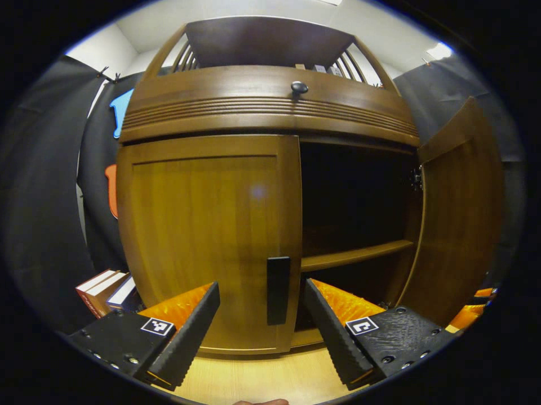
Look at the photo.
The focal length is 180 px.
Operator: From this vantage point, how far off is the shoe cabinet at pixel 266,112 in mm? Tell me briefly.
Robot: Looking through the camera, the shoe cabinet at pixel 266,112 is about 200 mm away.
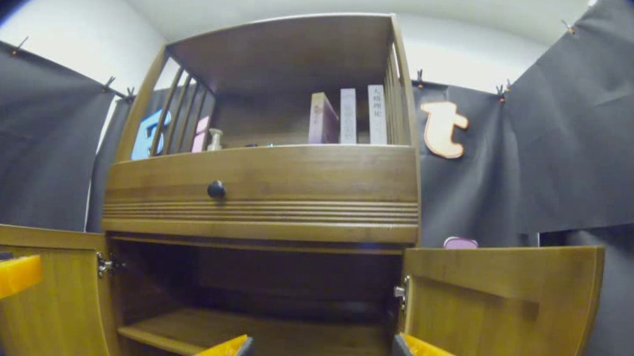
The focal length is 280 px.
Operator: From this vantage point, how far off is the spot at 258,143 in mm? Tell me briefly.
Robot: Looking through the camera, the spot at 258,143 is about 780 mm away.
